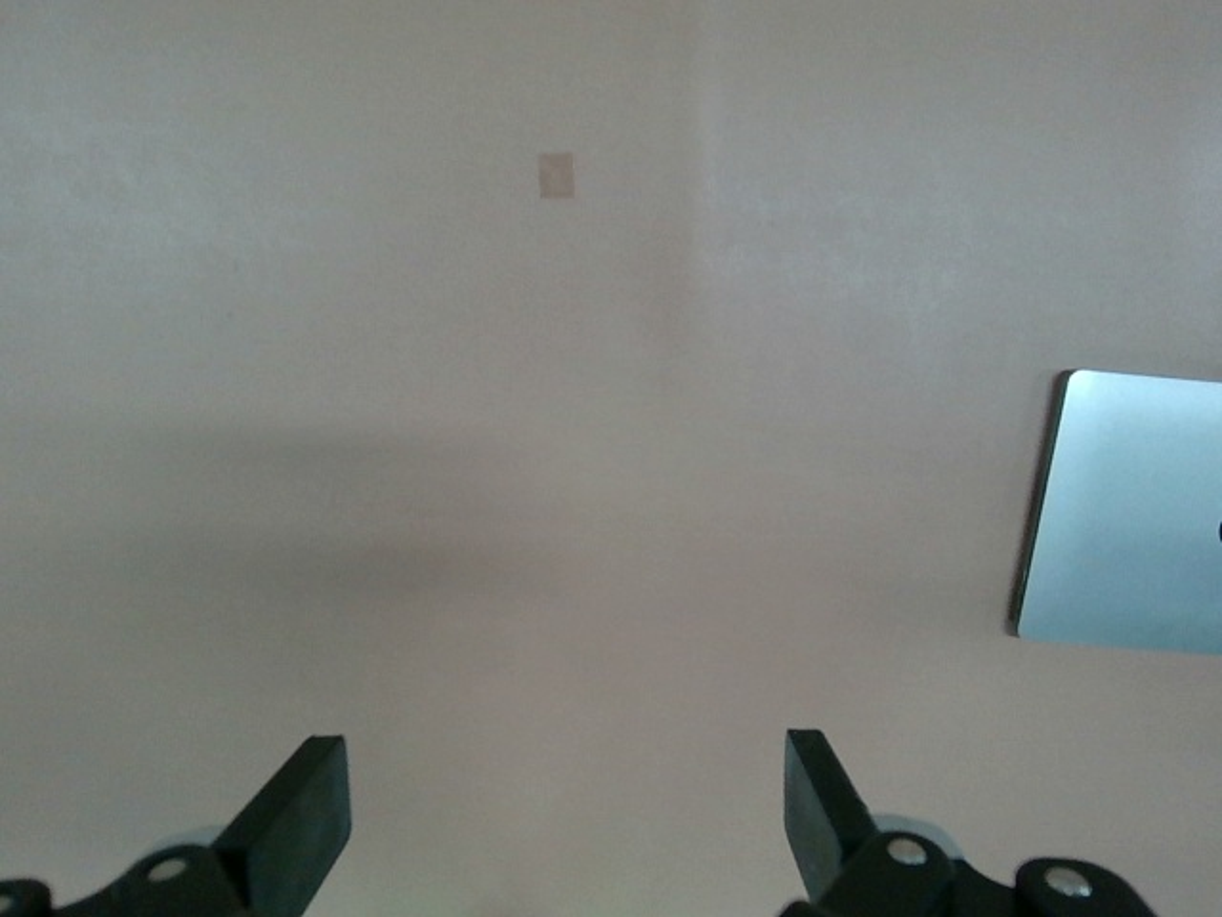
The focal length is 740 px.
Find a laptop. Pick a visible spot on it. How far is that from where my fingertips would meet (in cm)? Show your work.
Where the fingertips would meet: at (570, 746), depth ≈ 16.4 cm
Laptop: at (1121, 554), depth ≈ 56.5 cm
Ahead = object depth − fingertip depth = 56.5 − 16.4 = 40.1 cm
Right of the fingertips ≈ 39.9 cm
Down from the fingertips ≈ 0.6 cm
Distance = √(ahead² + right² + down²) = √(40.1² + 39.9² + 0.6²) = 56.6 cm
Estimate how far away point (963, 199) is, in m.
0.52
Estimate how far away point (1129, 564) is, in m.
0.57
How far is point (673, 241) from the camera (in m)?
0.52
